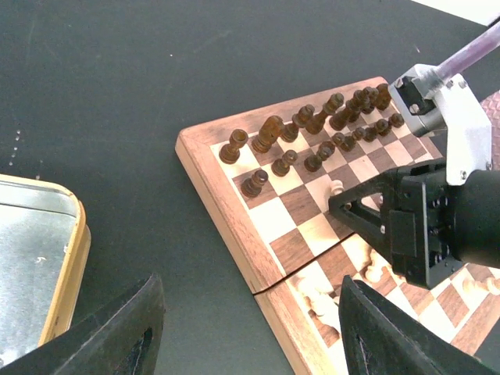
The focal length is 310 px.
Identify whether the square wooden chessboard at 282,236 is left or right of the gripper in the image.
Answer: Right.
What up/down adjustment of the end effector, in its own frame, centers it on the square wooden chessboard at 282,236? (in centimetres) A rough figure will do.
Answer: 7 centimetres down.
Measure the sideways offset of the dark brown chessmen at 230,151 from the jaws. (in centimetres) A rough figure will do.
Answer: 2 centimetres left.
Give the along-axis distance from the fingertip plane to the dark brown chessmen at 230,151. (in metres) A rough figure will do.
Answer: 0.16 metres.
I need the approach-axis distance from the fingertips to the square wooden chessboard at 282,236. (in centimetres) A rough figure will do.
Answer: 13 centimetres.
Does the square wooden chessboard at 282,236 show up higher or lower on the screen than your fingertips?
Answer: Higher.
